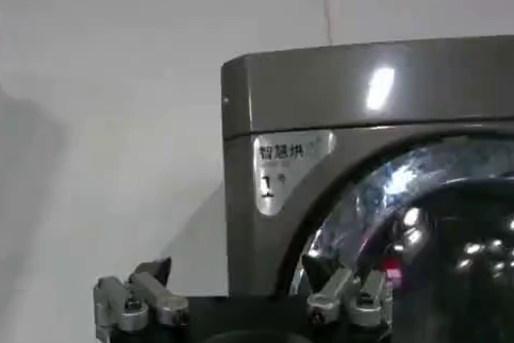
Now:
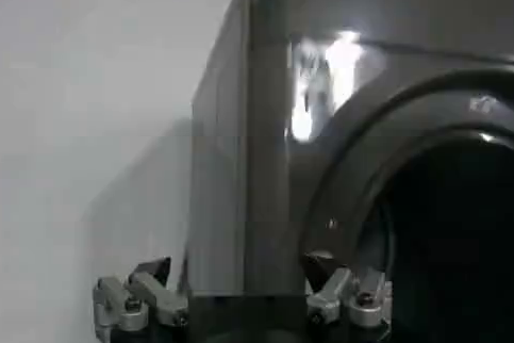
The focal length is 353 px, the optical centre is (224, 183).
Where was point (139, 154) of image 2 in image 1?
[182, 217]
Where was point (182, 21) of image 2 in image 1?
[212, 98]
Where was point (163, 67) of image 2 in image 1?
[198, 140]
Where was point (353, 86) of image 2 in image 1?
[310, 163]
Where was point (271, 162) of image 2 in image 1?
[244, 233]
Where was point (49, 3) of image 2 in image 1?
[107, 104]
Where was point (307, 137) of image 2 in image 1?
[271, 210]
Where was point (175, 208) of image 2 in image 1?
[215, 261]
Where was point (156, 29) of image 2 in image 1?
[191, 109]
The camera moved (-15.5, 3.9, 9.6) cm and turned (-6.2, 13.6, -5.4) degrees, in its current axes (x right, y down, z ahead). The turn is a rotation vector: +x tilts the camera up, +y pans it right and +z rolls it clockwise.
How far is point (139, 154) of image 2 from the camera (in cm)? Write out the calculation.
Same point in image 1: (182, 217)
Lens distortion: small
Corrected for the turn = (182, 217) rotated by (6.2, -13.6, 5.4) degrees = (92, 171)
Shift in x = 92 − 139 = -47 px
Pixels from centre = 92 − 224 = -132 px
Depth = (focal length × move right − pixels from centre × move ahead) / shift = (353 × (-15.5) − (-132) × 9.6) / (-47) = (-5471.5 − (-1267.2)) / (-47) = -4204.3 / (-47) = 89.5 cm
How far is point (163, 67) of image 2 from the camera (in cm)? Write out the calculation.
Same point in image 1: (198, 140)
Lens distortion: small
Corrected for the turn = (198, 140) rotated by (6.2, -13.6, 5.4) degrees = (116, 91)
Shift in x = 116 − 163 = -47 px
Pixels from centre = 116 − 224 = -108 px
Depth = (focal length × move right − pixels from centre × move ahead) / shift = (353 × (-15.5) − (-108) × 9.6) / (-47) = (-5471.5 − (-1036.8)) / (-47) = -4434.7 / (-47) = 94.4 cm
